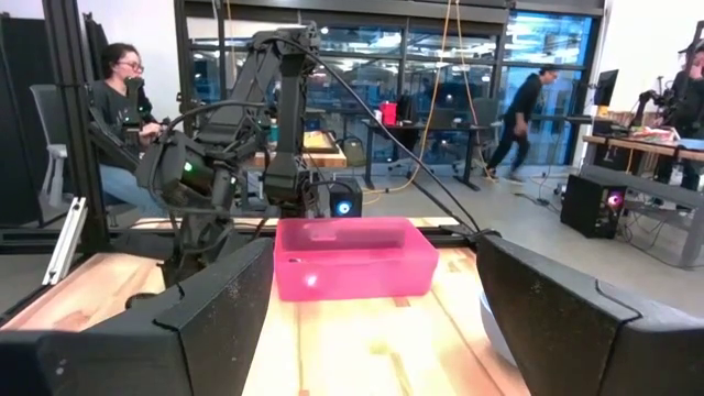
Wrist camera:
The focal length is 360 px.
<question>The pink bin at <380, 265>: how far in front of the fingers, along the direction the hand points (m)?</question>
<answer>0.367 m</answer>
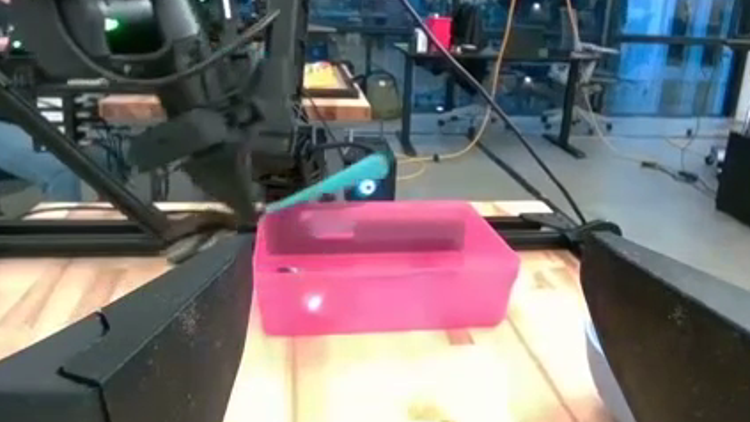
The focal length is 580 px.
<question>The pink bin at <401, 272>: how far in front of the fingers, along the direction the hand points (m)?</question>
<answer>0.367 m</answer>
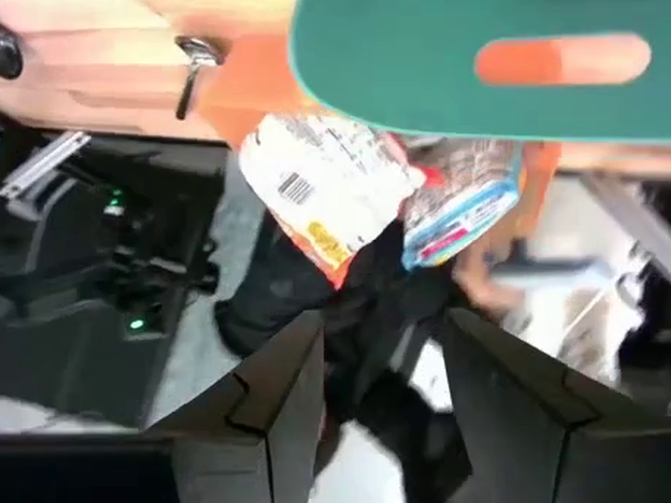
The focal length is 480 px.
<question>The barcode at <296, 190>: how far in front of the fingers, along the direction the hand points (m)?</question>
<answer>0.227 m</answer>
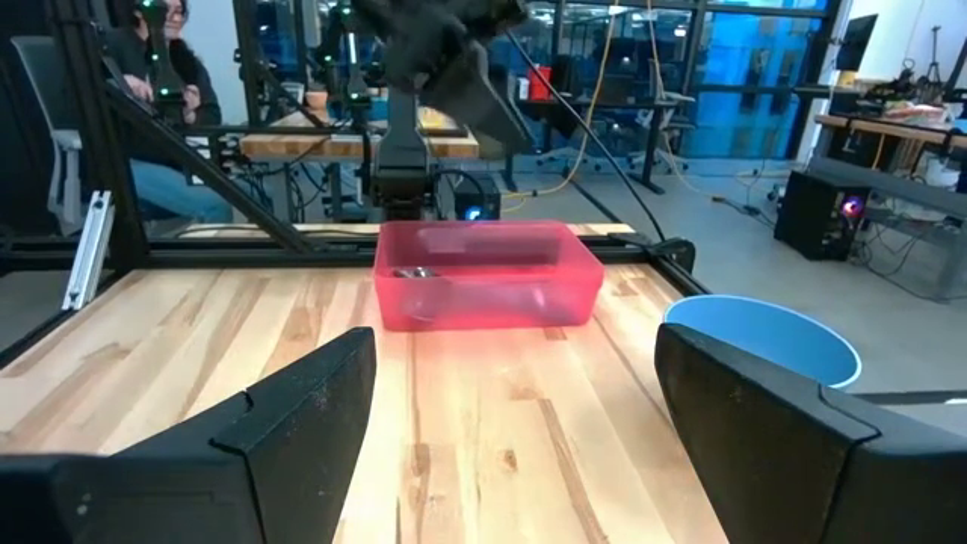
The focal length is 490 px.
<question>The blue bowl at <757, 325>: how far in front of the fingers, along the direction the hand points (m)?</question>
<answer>0.324 m</answer>
